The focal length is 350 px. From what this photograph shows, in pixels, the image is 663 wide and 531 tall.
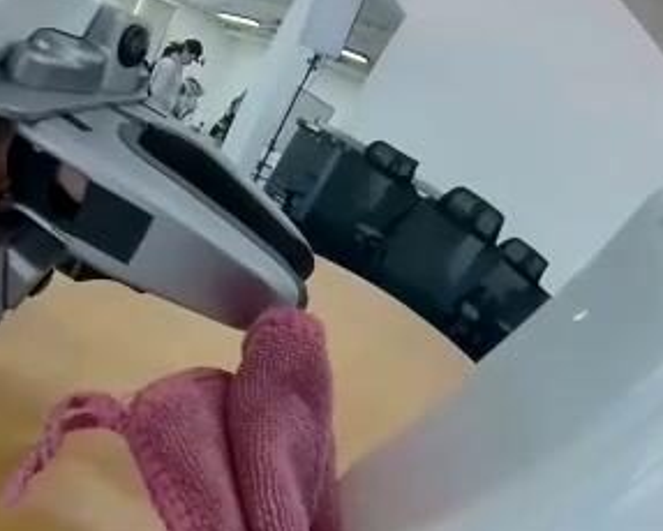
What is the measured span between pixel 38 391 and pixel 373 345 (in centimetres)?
46.0

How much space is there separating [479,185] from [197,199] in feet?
9.861

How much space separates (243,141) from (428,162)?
1460mm

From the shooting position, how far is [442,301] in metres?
1.912

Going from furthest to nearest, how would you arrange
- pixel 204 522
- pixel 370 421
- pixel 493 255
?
pixel 493 255
pixel 370 421
pixel 204 522

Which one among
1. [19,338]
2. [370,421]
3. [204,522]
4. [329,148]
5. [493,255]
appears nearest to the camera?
[204,522]

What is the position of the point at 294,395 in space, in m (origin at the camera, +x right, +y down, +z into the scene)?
(-0.010, 0.036, 0.092)

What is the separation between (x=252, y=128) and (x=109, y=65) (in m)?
2.716

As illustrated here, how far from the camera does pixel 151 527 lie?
0.145 meters

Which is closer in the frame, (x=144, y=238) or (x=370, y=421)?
(x=144, y=238)

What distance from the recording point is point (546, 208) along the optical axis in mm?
2573

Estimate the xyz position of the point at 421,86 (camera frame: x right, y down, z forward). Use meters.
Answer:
(0.766, -1.516, 3.003)

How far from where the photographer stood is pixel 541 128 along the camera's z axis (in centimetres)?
257.5

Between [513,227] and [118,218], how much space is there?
2.970 m

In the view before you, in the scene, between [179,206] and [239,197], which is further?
[239,197]

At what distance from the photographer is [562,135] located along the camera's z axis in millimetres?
2508

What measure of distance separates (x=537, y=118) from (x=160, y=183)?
3.153 metres

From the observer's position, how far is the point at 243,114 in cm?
266.7

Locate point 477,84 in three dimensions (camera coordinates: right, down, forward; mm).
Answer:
(1155, -1468, 2790)

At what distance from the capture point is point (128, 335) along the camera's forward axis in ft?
0.887

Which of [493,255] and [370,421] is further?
[493,255]

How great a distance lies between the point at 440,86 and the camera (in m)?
2.931

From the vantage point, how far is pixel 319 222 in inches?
94.52
